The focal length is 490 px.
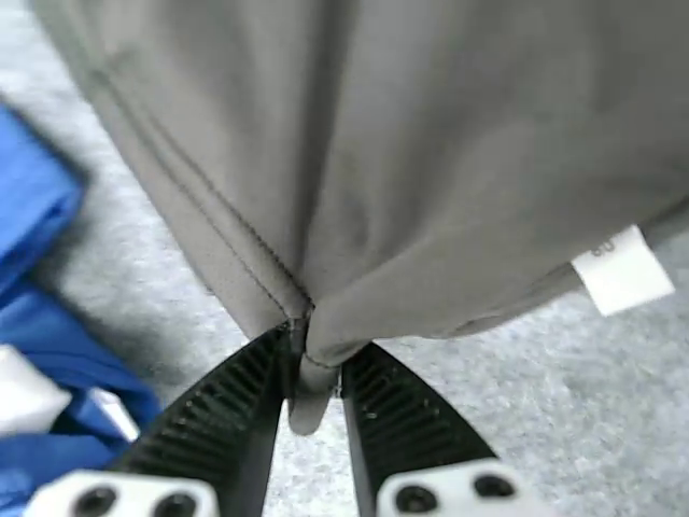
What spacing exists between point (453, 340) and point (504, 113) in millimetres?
64

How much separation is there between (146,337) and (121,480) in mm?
78

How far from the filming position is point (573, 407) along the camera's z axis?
5.77 inches

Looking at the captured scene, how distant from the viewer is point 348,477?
161 mm

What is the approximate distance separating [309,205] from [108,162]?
0.056 metres

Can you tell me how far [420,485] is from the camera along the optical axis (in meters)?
0.074

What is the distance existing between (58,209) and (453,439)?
11.2cm

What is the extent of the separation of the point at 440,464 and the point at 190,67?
0.102m

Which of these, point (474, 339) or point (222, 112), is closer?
point (222, 112)

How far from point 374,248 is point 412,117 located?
3.4cm

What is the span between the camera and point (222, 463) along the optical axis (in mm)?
83

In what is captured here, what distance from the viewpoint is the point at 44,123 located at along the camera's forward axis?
131 mm

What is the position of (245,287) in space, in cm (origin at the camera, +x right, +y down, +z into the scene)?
(-2.3, 0.9, 13.1)

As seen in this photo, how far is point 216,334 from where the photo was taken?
0.484 ft

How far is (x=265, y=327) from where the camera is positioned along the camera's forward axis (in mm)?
133

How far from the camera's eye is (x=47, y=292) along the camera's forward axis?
0.147m

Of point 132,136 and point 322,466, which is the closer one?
point 132,136

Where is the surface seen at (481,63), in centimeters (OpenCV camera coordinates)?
(3.4, -4.4, 11.4)

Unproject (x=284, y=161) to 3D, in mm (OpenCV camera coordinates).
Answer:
(-12, -23, 123)

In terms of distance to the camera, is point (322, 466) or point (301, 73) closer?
point (301, 73)

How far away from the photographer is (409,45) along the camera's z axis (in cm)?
11.3
